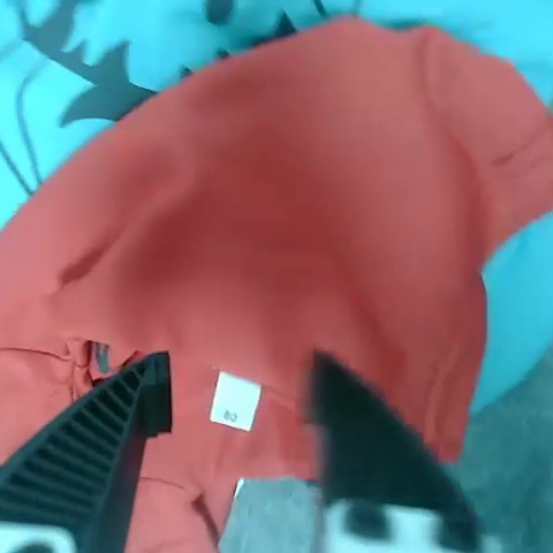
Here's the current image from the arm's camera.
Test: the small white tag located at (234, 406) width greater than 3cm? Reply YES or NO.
NO

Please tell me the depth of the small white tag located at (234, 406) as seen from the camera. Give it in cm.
Somewhere near 17.0cm.

